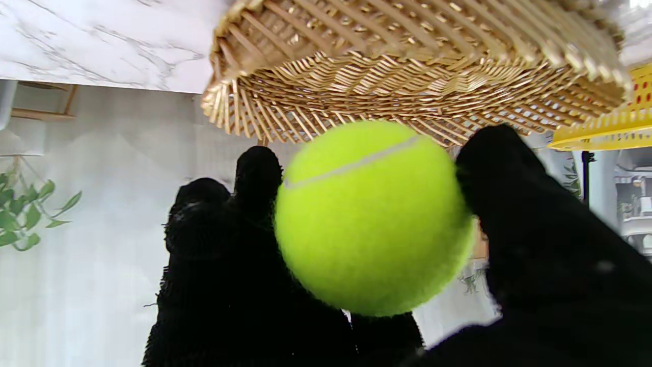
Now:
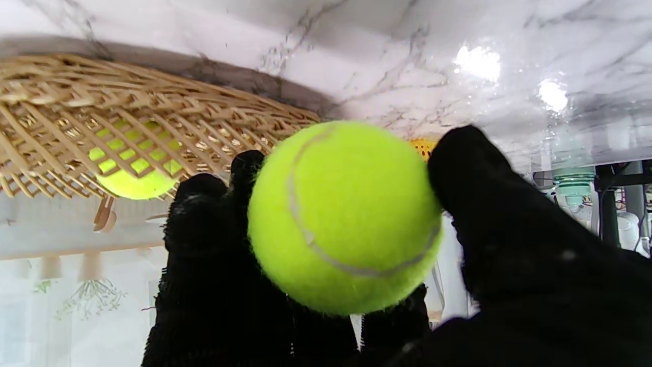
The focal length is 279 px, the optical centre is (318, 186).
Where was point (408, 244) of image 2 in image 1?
moved
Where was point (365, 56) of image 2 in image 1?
out of view
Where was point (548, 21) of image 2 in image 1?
out of view
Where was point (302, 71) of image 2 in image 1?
out of view
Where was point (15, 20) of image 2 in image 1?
out of view
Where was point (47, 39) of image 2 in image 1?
out of view
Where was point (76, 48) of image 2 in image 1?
out of view
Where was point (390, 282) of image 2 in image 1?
moved
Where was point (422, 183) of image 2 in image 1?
moved
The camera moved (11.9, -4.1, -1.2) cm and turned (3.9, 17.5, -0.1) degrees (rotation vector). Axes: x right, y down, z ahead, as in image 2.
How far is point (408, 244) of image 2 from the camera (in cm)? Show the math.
Match in image 1: it moved, so can't triangulate
Depth ≈ 8.3 cm
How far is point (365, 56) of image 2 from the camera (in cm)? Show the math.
Match in image 1: out of view, so can't triangulate
Depth ≈ 17.0 cm
